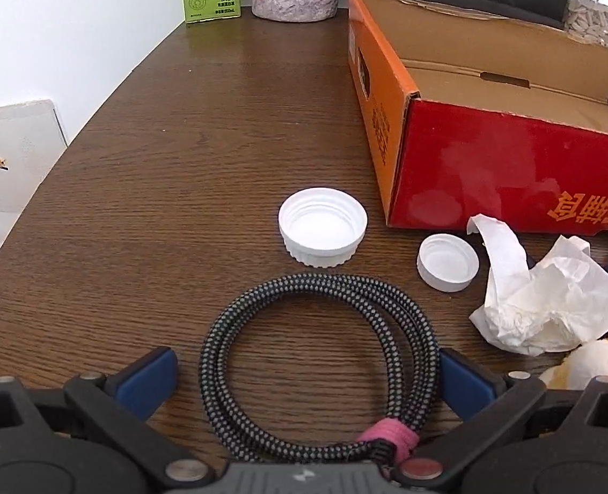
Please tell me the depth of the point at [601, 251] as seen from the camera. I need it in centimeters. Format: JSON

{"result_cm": 19.4}

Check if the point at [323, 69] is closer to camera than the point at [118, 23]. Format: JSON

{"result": true}

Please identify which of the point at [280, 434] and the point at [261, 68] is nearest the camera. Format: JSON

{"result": "point at [280, 434]"}

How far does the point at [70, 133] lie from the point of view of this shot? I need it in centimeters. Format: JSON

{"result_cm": 71.1}

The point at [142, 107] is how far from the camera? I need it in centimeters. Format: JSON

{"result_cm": 29.4}

